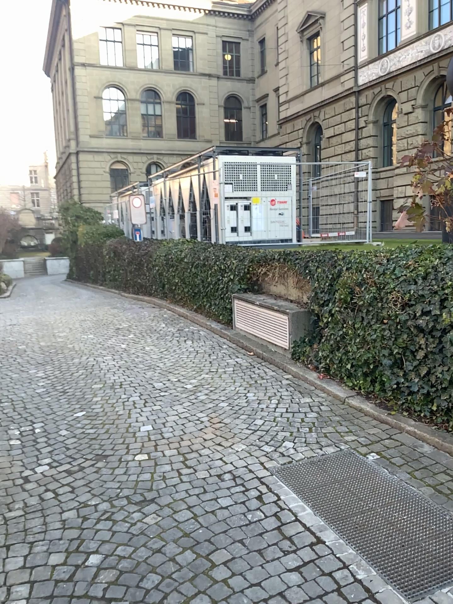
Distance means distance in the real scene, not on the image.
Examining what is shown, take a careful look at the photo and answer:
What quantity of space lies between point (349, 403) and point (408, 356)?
28.6 inches

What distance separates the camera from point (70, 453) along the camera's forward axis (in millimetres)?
3695

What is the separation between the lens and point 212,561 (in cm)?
245

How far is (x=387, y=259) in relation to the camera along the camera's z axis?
4.38m

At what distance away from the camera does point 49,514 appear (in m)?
2.91

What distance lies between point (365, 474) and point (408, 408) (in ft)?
3.17

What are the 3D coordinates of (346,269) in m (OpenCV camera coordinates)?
(1.16, -0.25, 4.80)

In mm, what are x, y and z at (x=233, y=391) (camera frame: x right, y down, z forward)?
(78, 933, 4871)

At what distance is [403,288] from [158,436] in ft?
7.48

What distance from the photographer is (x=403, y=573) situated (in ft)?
7.55

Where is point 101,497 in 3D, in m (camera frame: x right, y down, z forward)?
(-0.76, 1.23, 3.07)

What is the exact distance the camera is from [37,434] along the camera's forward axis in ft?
13.3

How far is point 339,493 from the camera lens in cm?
299

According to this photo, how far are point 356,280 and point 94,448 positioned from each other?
8.64 ft

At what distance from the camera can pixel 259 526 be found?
2715mm

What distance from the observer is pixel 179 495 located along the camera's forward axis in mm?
3053

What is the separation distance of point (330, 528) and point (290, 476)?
1.93 feet
